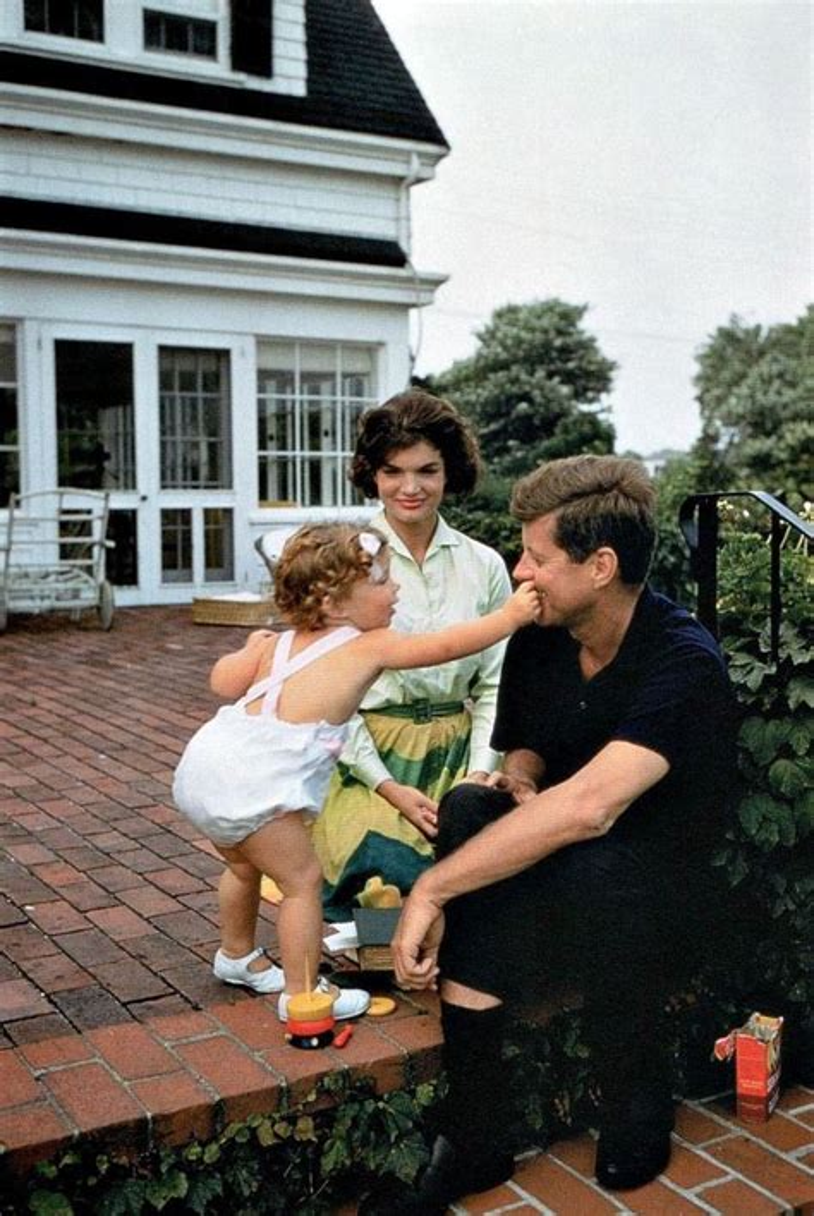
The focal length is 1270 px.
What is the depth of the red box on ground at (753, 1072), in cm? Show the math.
Edges: (754, 1013), (748, 1118)
Actual span ≈ 23.4 cm
Span in pixels = √((754 − 748)² + (1118 − 1013)²) = 105 px
Depth = focal length × actual span ÷ span in pixels = 1270 × 23.4 ÷ 105 = 283.0 cm
